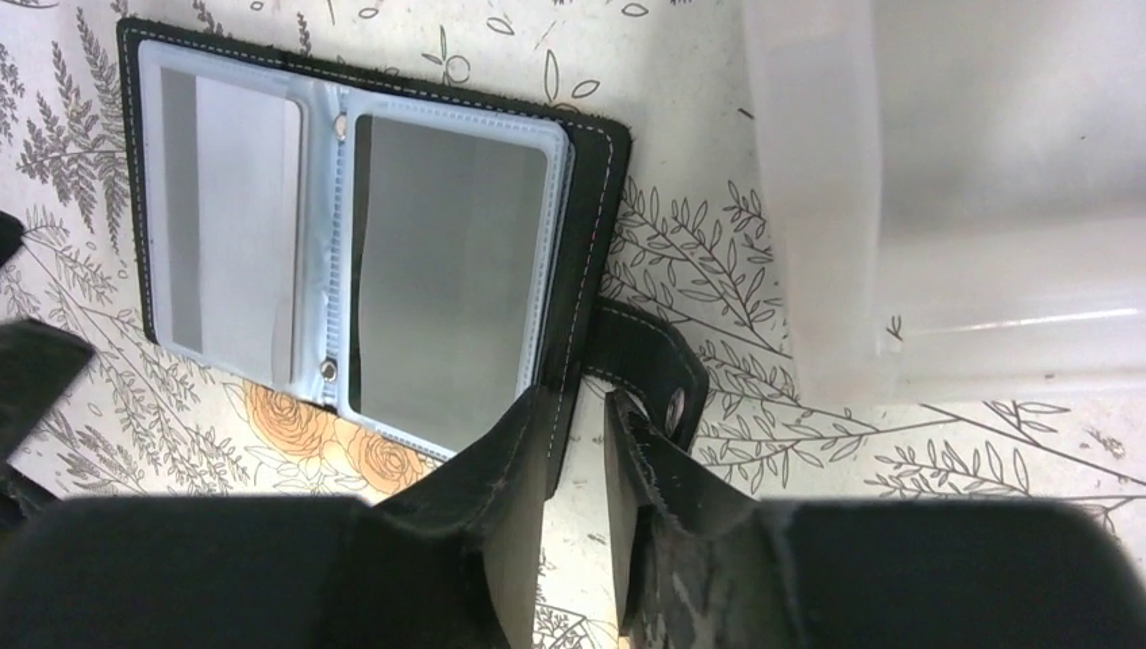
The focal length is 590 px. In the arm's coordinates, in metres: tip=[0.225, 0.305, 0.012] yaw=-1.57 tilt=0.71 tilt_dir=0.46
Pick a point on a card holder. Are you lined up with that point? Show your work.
Card holder: pixel (376, 210)
Where the gripper would land, going straight down: (579, 398)
Gap right in the picture ≈ -0.053 m
Gap up in the picture ≈ 0.048 m
Picture right, in the arm's axes = (cos(yaw), sin(yaw)) = (cos(-1.57), sin(-1.57)) = (0.001, -1.000)
Picture up, in the arm's axes = (-sin(yaw), cos(yaw)) = (1.000, 0.001)
Move = gap right * picture right + gap up * picture up = -0.053 * (0.001, -1.000) + 0.048 * (1.000, 0.001) = (0.048, 0.053) m
Goal = tip + move = (0.225, 0.305) + (0.048, 0.053) = (0.273, 0.358) m
Length of the move = sqrt(0.048^2 + 0.053^2) = 0.072 m
Lined up (within 0.02 m)? 0.072 >= 0.02, so no
